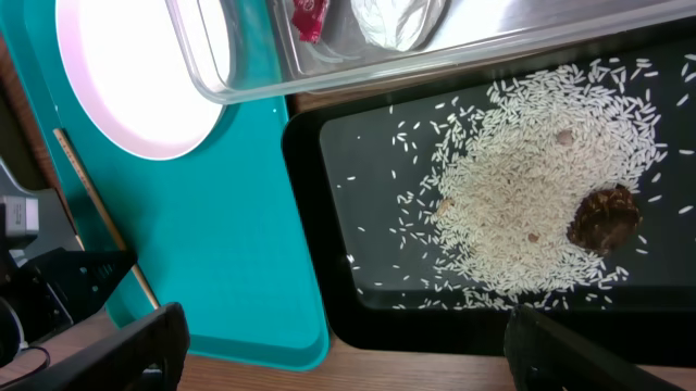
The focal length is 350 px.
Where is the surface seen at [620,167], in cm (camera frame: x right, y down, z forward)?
(16.6, -1.6, 21.1)

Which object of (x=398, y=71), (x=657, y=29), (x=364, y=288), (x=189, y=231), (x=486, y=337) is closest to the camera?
(x=398, y=71)

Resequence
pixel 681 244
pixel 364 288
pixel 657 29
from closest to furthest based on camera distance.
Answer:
pixel 657 29 < pixel 681 244 < pixel 364 288

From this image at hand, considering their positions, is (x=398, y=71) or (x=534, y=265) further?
(x=534, y=265)

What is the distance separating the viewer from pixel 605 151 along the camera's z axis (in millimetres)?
211

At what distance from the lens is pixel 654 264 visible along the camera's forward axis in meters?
0.221

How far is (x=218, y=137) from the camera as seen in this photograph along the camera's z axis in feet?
1.026

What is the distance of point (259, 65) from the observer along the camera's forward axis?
0.259 m

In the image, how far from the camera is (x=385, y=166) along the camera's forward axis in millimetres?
265

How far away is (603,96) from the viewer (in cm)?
20.4

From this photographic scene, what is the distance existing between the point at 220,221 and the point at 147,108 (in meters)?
0.125

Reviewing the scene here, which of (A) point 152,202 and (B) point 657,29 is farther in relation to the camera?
(A) point 152,202

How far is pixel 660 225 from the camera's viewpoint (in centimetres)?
21.3

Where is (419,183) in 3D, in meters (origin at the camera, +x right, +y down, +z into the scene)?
(0.055, -0.008, 0.260)

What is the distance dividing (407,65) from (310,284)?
0.232 meters

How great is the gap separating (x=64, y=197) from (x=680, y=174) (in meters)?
0.573

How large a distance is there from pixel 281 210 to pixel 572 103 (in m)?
0.228

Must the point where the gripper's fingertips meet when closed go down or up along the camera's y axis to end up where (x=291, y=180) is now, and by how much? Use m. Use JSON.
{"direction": "up", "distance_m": 0.044}

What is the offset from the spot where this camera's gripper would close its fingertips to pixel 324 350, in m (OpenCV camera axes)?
(-0.019, 0.109, 0.229)

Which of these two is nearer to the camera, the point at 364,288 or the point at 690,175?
the point at 690,175

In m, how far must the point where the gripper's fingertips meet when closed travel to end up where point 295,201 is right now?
0.172

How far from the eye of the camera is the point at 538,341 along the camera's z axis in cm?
7.9

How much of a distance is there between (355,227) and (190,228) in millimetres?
178

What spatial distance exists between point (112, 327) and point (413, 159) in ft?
1.508

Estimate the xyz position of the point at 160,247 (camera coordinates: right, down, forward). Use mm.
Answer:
(-201, 58, 382)

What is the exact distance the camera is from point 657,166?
0.673 ft

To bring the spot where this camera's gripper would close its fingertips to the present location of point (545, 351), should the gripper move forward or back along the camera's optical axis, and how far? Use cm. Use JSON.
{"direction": "back", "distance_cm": 1.8}
